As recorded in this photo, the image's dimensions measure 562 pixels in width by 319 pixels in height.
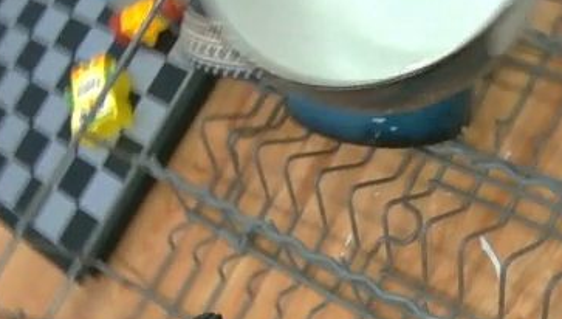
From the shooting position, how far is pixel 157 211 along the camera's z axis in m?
0.577

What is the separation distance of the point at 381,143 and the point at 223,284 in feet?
0.618

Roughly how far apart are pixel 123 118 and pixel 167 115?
45 mm

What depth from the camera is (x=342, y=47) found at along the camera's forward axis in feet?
0.752

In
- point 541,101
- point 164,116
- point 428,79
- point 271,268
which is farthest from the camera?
point 164,116

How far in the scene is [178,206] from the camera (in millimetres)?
567

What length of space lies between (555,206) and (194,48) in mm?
262

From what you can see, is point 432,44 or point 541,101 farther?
point 541,101

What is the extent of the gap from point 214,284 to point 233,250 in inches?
1.15

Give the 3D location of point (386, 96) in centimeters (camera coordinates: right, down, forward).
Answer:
(3.2, -1.9, 20.4)

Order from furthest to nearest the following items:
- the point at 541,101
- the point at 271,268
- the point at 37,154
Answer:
the point at 37,154, the point at 271,268, the point at 541,101

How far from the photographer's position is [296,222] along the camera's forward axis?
501 mm

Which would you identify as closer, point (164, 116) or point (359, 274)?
point (359, 274)

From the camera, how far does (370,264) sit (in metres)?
0.456

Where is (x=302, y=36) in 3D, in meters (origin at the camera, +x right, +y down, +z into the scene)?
(0.008, -0.040, 0.231)

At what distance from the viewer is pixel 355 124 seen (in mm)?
387

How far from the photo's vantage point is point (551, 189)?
15.81 inches

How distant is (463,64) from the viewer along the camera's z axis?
0.201 meters

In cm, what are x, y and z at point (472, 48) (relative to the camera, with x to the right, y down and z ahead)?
(5.7, -3.3, 19.7)

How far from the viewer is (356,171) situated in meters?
0.490

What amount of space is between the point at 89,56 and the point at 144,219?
17.4cm

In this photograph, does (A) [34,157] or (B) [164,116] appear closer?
(B) [164,116]

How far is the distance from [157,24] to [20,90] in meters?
0.171
